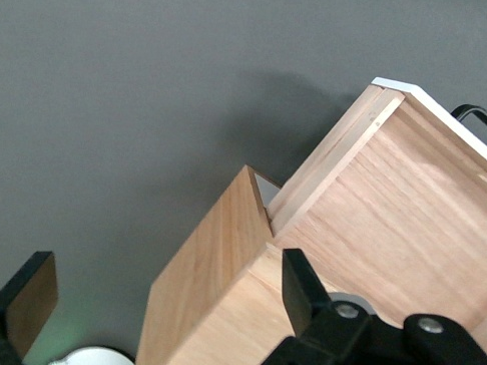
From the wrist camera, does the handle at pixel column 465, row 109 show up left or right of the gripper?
Right
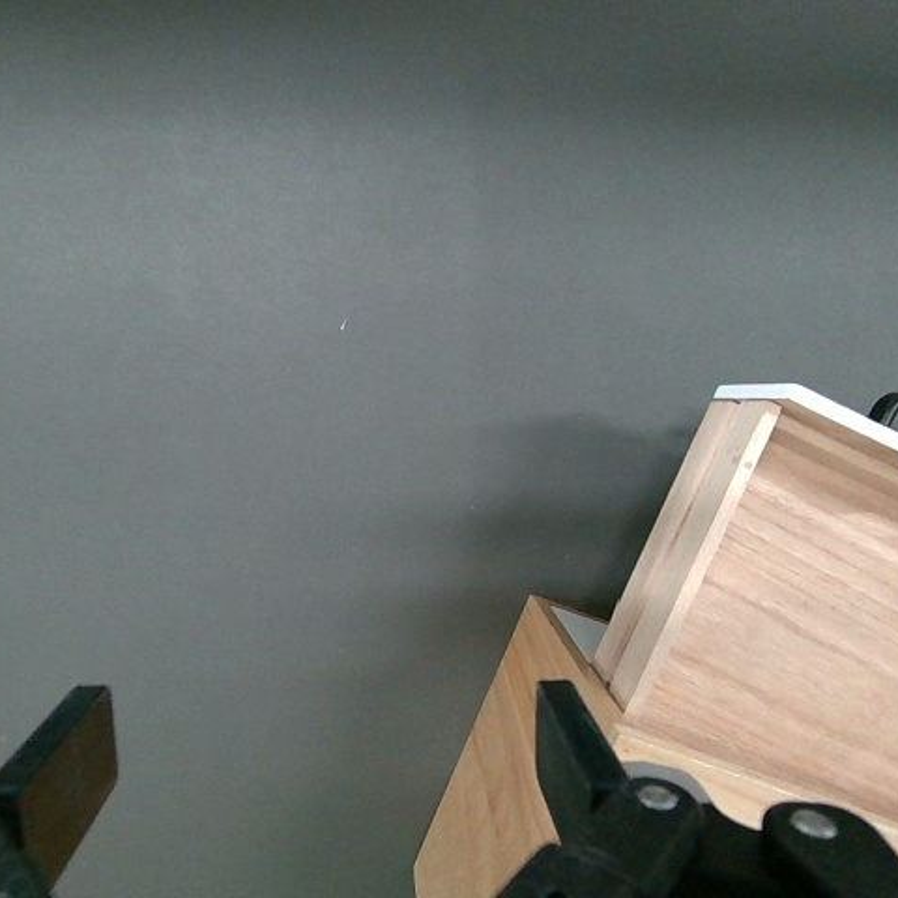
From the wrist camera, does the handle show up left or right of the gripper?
Right
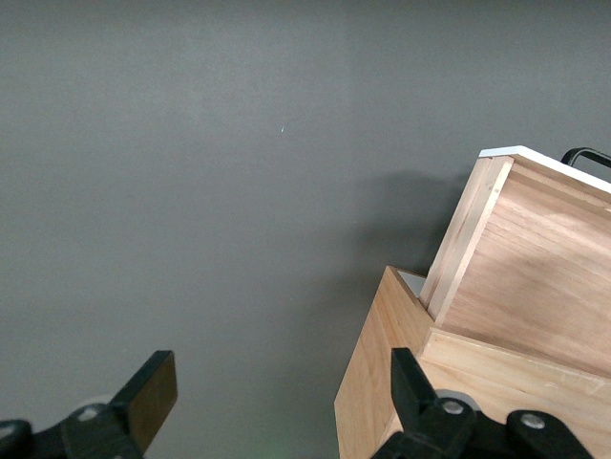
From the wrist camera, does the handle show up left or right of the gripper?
Right
